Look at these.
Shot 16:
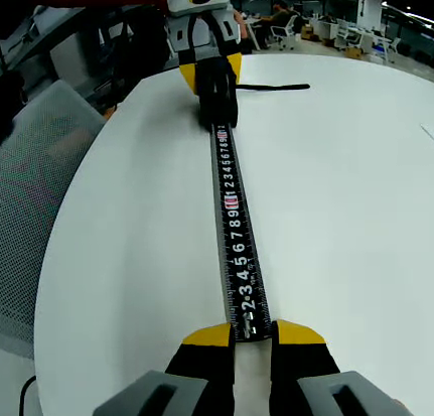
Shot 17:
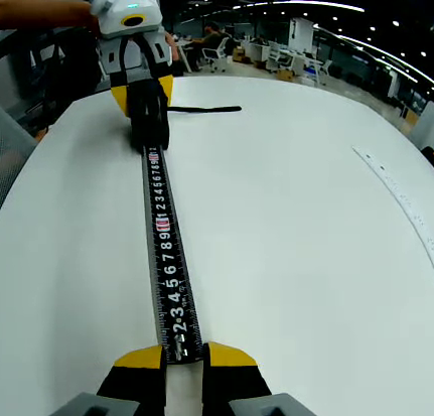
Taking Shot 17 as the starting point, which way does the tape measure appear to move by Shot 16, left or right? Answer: right
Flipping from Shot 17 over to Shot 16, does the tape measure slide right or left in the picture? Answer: right
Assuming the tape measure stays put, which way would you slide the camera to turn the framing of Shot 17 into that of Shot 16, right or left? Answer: left
